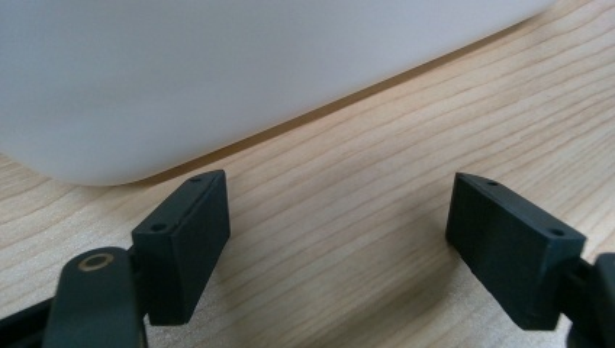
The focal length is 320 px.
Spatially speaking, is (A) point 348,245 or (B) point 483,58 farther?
(B) point 483,58

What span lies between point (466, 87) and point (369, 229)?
81 millimetres

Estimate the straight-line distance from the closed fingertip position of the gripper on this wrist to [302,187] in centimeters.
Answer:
1.2

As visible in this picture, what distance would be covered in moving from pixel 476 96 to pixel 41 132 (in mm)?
152

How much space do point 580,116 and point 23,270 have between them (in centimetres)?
21.3

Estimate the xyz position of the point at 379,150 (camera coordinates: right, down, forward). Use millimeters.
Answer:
(28, -9, 122)

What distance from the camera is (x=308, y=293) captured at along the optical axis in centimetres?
9.7

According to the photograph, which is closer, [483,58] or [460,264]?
[460,264]

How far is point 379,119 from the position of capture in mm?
129

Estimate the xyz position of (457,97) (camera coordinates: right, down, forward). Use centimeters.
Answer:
(6.4, -3.3, 13.5)

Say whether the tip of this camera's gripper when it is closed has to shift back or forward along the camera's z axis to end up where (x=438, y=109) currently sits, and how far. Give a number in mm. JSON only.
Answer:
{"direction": "forward", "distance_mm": 18}

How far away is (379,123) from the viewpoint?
0.419ft

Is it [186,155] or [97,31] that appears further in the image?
[186,155]

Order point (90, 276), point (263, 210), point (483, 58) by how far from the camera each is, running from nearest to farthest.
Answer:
point (90, 276) < point (263, 210) < point (483, 58)

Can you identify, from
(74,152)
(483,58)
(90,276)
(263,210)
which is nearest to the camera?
(90,276)

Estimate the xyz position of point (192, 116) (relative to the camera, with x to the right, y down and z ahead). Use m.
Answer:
(-0.034, -0.017, 0.091)

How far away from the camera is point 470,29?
126mm

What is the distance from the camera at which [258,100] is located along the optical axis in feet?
0.324

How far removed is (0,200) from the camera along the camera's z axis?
109 millimetres

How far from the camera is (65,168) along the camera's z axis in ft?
0.294

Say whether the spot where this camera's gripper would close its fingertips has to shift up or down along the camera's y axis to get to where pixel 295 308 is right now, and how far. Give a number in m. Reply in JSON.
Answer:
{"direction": "down", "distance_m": 0.033}

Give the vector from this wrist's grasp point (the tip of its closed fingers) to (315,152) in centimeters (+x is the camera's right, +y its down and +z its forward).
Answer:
(-0.7, -1.6, 0.7)

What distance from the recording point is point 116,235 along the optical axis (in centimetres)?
10.5

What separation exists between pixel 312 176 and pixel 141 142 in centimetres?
5.7

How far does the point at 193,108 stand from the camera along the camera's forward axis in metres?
0.089

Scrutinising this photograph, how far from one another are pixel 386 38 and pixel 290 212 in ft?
0.220

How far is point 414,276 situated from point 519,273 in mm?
37
